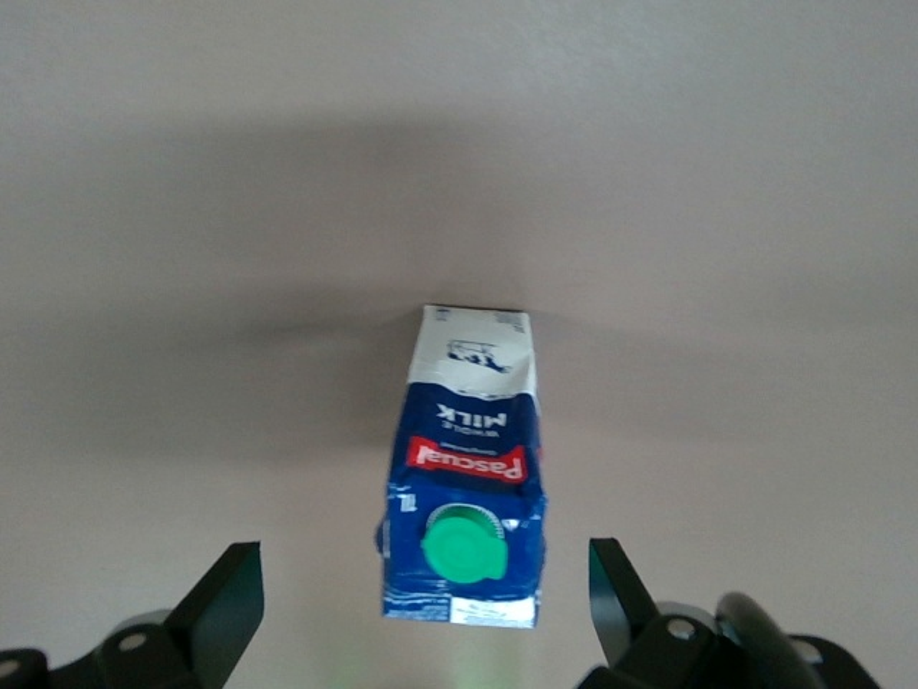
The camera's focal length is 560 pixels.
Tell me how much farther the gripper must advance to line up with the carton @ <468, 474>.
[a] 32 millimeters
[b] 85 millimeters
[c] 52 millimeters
[b] 85 millimeters
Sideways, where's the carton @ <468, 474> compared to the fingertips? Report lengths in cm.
1.4 centimeters right.
